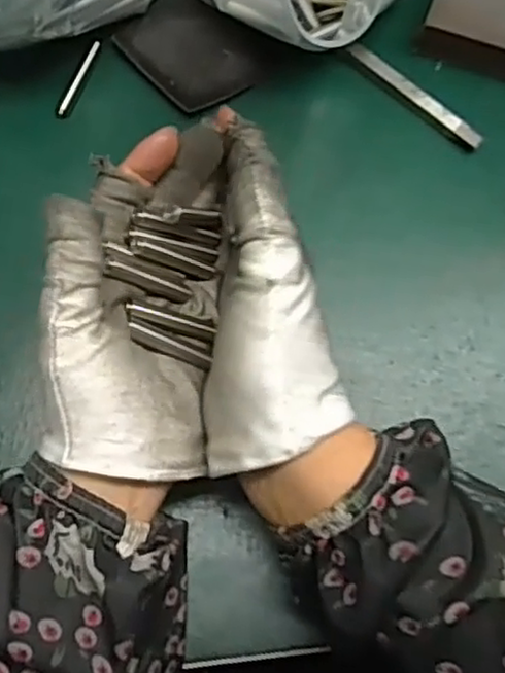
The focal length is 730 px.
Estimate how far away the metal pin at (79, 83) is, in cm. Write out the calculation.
Edge pixels: (100, 39), (58, 119)
True size ~ 4.9 cm
Size in the image = sqrt((100 - 58)**2 + (119 - 39)**2) = 90 px
Depth = focal length * true size / size in the image = 730 * 4.9 / 90 = 39.7 cm
